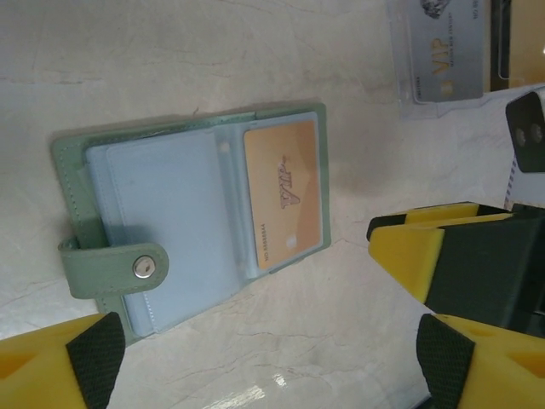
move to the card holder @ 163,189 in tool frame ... Left by 5 cm, then up by 1 cm, then forward by 8 cm.
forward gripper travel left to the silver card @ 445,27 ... 21 cm.
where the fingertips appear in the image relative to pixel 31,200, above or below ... Below.
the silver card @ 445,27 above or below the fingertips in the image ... Above.
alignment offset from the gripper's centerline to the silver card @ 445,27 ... Right by 13 cm, then up by 8 cm.
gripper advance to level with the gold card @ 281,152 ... 13 cm.
